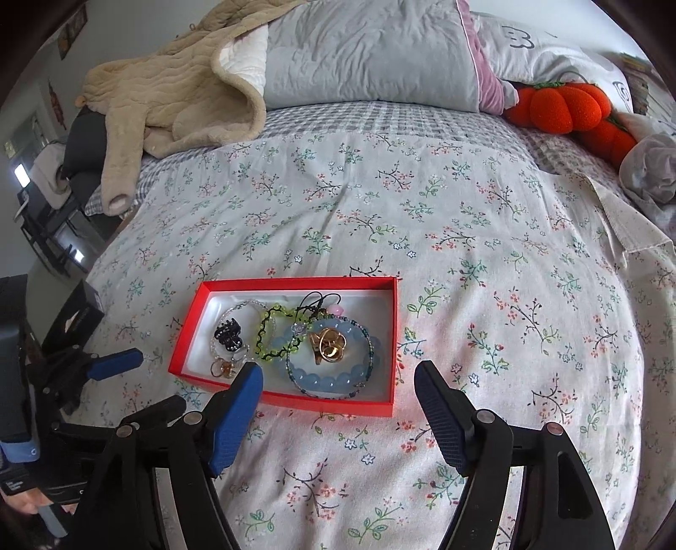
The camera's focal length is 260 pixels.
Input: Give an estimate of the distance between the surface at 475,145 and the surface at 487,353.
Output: ~35 cm
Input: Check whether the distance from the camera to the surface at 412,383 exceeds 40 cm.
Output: no
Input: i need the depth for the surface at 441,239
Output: ~27 cm
